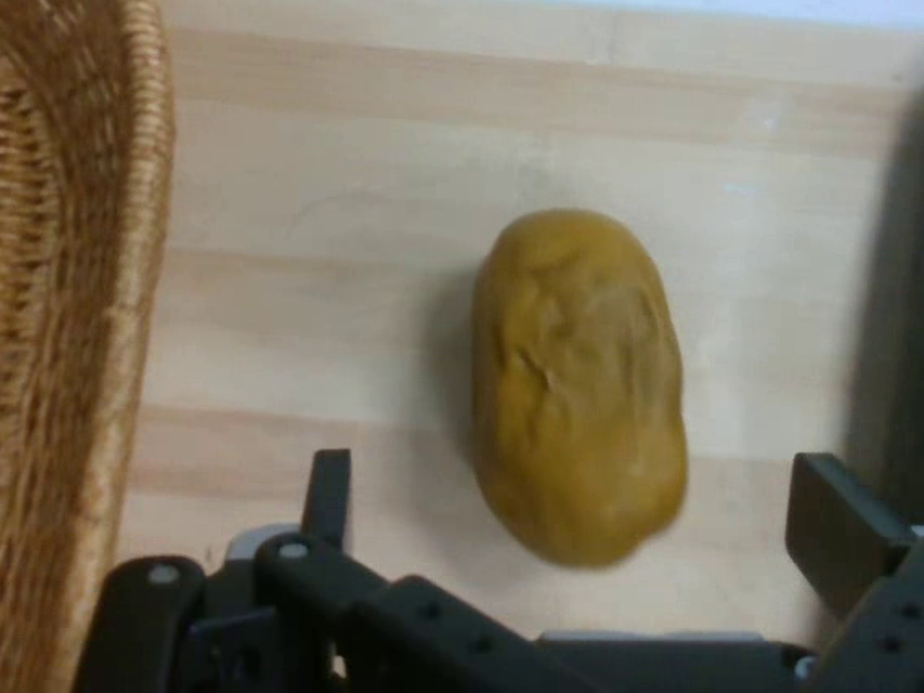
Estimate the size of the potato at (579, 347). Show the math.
Physical size ≈ 8.9 cm
Edge pixels: (579, 212), (579, 565)
Size in pixels = 565 - 212 = 353 px
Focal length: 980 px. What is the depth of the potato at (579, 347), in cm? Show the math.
Depth = focal length × physical size / size in pixels = 980 × 8.9 / 353 = 24.7 cm
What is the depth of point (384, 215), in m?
0.305
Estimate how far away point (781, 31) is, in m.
0.325
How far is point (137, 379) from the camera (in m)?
0.215
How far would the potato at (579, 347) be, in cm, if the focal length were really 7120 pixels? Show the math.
Depth = focal length × physical size / size in pixels = 7120 × 8.9 / 353 = 179.5 cm
